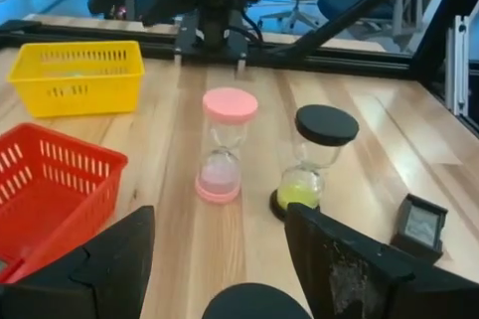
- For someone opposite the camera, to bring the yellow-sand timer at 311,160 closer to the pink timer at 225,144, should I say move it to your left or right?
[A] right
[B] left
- [A]
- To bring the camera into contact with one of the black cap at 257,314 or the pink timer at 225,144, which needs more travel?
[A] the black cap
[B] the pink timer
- [B]
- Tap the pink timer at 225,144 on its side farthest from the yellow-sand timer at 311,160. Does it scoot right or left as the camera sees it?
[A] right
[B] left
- [A]
